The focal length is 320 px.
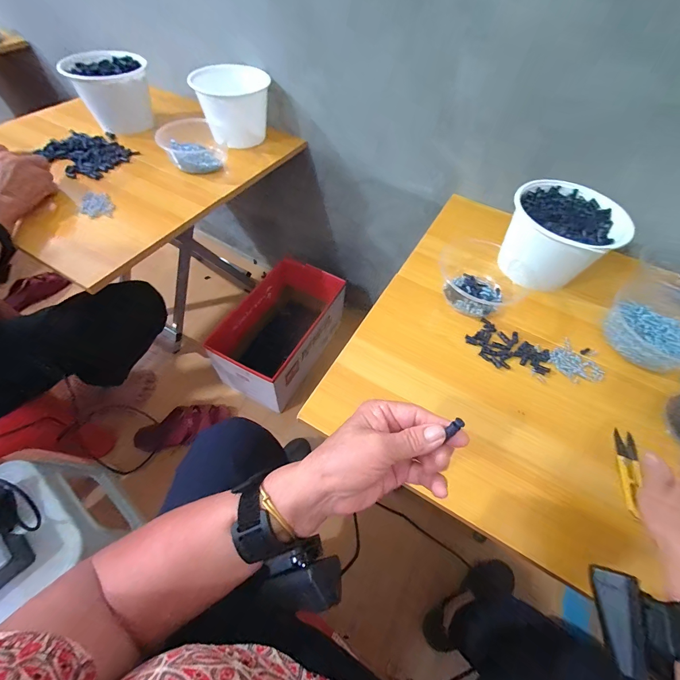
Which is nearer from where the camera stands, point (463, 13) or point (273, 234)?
point (463, 13)

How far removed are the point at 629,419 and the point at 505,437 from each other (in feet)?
0.571

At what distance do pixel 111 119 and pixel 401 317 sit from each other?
2.876ft

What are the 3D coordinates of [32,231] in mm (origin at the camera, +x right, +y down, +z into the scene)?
(-575, -202, 601)

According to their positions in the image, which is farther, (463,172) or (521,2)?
(463,172)

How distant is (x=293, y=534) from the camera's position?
0.804 ft

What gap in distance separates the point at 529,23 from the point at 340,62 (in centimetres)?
34.9

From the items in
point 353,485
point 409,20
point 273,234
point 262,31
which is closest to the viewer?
point 353,485

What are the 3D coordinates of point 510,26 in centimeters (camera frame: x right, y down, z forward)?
(26.7, -49.2, 50.4)

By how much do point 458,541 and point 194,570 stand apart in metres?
0.699

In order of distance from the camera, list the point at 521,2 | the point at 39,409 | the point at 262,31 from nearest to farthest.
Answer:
the point at 521,2, the point at 39,409, the point at 262,31

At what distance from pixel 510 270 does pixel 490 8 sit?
405 mm

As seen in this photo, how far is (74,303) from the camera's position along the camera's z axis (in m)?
0.599

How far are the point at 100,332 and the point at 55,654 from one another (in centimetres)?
61.8

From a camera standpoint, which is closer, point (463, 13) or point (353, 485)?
point (353, 485)

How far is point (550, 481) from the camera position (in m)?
0.373

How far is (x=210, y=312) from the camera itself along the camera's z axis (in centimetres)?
112.4

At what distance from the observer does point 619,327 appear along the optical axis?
1.548 feet

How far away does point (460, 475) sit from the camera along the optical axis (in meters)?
0.389

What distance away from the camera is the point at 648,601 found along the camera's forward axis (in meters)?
0.263

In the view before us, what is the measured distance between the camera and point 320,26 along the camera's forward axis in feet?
2.108

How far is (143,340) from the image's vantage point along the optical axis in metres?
0.746

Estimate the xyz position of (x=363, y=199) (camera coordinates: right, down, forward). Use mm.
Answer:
(61, -368, 840)
